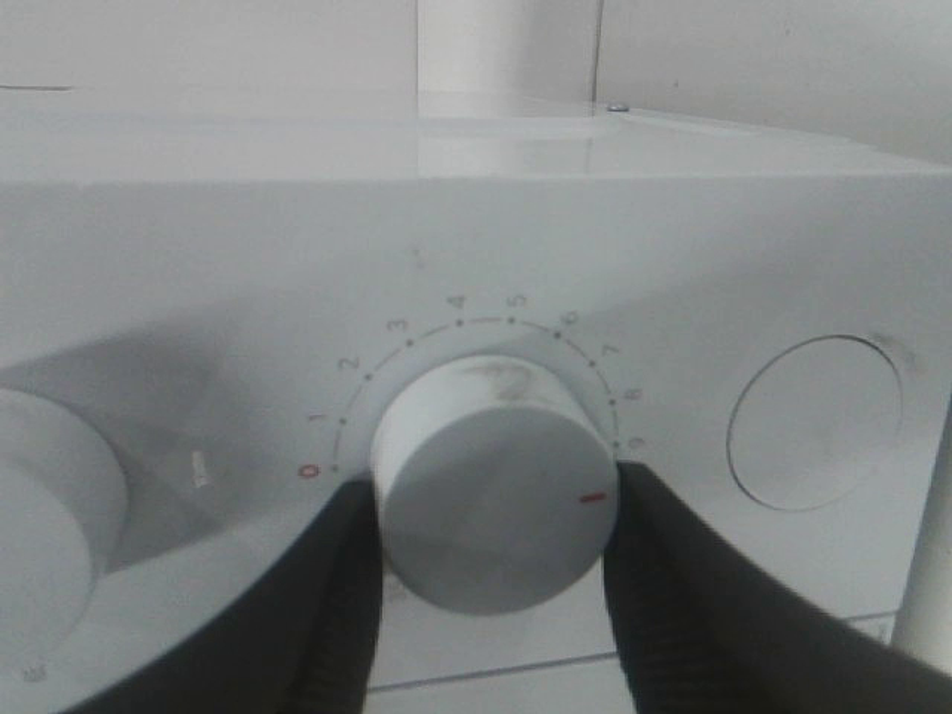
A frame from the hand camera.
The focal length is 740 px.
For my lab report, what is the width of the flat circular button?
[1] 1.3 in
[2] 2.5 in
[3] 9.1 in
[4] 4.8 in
1
